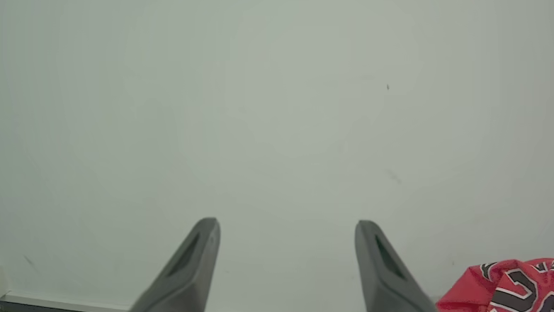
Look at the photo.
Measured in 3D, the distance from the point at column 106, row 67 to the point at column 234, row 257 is forty-seven centimetres.
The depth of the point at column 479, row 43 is fifty-seven centimetres.
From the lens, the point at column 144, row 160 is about seventy-five centimetres away.
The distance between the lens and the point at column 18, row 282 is ninety-three centimetres.
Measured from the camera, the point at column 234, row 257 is seventy-six centimetres away.
